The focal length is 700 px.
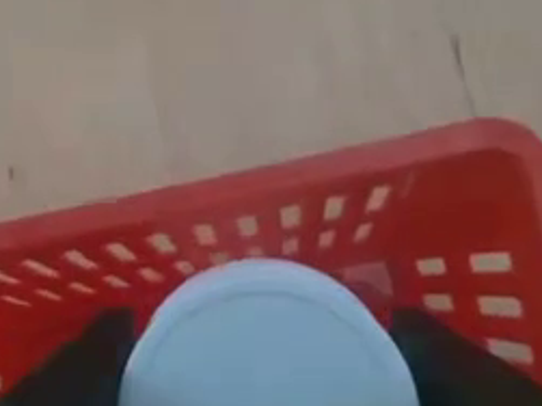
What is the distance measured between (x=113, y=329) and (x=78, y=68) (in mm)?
76

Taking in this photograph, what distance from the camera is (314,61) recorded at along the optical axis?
15.3cm

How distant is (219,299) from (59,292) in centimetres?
5.6

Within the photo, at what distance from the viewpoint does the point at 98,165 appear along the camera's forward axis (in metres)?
0.15

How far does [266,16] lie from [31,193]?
0.06m

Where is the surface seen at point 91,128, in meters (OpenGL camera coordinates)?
(-0.039, 0.016, -0.150)

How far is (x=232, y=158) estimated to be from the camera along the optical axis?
150 millimetres

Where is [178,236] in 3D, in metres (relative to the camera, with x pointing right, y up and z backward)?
(-0.013, -0.005, -0.099)

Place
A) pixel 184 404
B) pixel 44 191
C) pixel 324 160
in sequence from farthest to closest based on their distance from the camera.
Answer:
1. pixel 44 191
2. pixel 324 160
3. pixel 184 404

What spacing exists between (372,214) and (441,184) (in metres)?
0.01

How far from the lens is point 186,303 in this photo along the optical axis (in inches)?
2.94

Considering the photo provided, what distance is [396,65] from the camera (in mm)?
153

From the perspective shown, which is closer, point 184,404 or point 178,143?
point 184,404

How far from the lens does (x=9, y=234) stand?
9.2 cm

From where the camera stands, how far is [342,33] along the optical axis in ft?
0.50

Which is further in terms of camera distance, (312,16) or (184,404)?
(312,16)

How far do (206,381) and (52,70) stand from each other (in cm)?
10.3

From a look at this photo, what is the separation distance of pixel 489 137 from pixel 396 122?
0.192 feet

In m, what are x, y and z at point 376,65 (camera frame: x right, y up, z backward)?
(0.022, 0.029, -0.153)

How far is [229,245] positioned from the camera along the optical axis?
10.5cm

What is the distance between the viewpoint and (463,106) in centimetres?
15.2

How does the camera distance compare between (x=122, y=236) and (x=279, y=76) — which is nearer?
(x=122, y=236)

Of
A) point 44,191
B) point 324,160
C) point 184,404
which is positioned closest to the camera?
point 184,404
